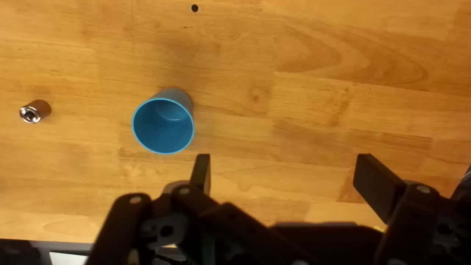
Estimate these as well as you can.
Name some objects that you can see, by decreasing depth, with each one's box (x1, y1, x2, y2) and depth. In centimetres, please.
blue plastic cup: [132, 88, 195, 154]; 40.7 cm
silver metal socket: [20, 99, 52, 124]; 37.6 cm

